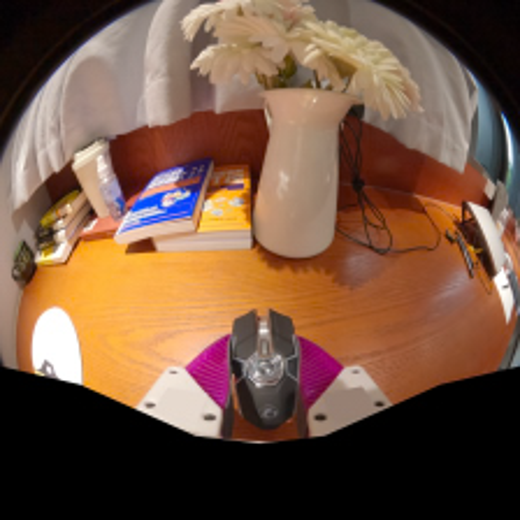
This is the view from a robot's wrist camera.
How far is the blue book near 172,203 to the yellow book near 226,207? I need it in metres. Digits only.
0.085
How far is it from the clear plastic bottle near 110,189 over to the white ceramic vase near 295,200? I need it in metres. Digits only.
0.315
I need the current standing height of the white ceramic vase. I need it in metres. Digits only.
0.215
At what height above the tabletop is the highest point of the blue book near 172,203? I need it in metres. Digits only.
0.063
